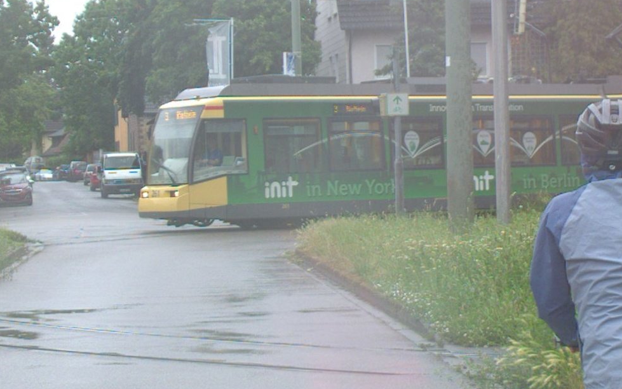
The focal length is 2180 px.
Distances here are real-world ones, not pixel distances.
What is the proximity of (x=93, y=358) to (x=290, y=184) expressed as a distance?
32764 mm

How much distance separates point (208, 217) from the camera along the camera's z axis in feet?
160

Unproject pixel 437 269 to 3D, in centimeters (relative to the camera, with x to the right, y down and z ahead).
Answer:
(128, 76, 2215)

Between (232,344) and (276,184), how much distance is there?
1237 inches

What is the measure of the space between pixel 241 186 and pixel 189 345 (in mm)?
30999

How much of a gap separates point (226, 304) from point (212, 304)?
0.16m

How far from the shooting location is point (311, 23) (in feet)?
229

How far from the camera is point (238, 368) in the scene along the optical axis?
1530 centimetres

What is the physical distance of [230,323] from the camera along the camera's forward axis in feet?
64.3

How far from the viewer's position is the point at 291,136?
161 ft

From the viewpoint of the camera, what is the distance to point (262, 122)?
48969 millimetres

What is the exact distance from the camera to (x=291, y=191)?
4919 centimetres

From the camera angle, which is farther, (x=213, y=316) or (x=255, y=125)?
(x=255, y=125)

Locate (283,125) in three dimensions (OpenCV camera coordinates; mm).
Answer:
(-635, -1552, 49128)

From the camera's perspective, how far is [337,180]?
164ft

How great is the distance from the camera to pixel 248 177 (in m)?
48.7

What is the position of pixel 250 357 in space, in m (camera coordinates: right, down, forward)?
(-0.46, 1.22, 16.38)

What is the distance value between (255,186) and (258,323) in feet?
95.4

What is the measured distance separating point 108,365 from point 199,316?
16.4 ft
